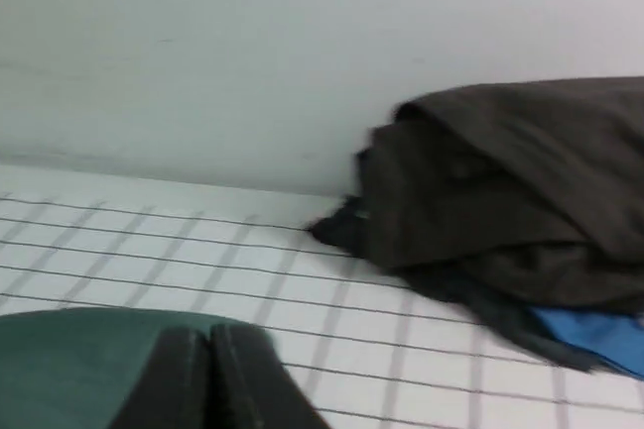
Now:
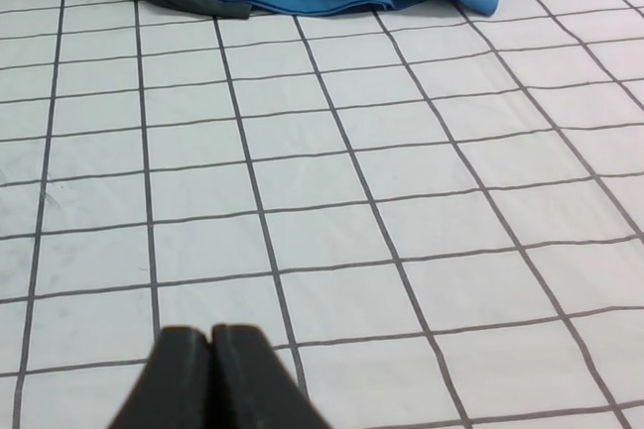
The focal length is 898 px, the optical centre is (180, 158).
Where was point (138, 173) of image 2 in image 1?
out of view
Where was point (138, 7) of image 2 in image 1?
[481, 333]
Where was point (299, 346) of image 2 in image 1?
out of view
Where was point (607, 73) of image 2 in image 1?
out of view
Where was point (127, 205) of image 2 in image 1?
out of view
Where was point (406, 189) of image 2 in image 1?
out of view
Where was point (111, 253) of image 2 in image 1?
out of view
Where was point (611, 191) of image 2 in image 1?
out of view
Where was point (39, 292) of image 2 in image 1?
out of view
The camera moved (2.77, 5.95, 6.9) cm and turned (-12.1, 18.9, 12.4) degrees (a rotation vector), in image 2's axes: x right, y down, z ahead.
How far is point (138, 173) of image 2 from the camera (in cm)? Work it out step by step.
Same point in image 1: out of view, so can't triangulate
Depth by eye ≈ 41.8 cm
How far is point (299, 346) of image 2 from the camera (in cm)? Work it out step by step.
Same point in image 1: out of view, so can't triangulate
Depth by eye ≈ 32.1 cm
